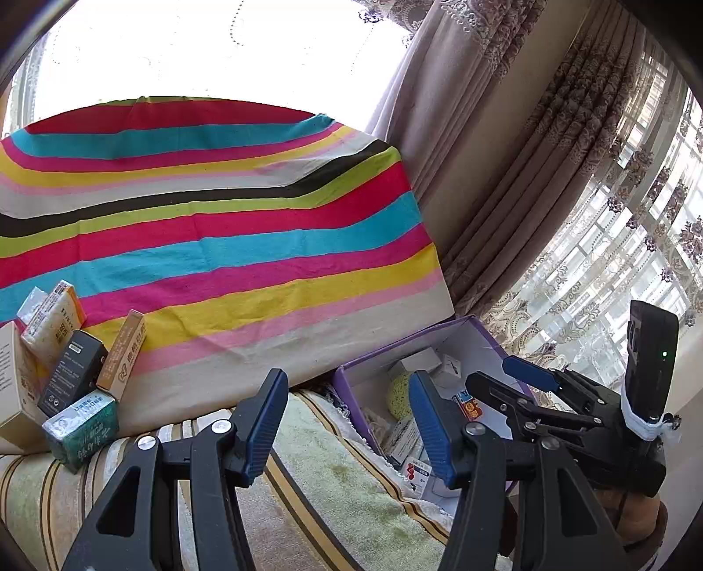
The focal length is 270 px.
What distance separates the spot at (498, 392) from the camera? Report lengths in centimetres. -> I'd say 15.7cm.
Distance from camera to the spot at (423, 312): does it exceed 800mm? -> Nope
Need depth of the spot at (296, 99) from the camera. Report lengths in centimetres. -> It's roughly 54.0cm from the lens.
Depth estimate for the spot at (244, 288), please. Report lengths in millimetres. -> The camera is 292mm from the spot at (244, 288).
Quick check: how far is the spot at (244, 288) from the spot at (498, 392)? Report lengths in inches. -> Best guess: 10.6in.
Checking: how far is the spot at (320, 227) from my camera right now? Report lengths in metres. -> Maybe 0.441m.
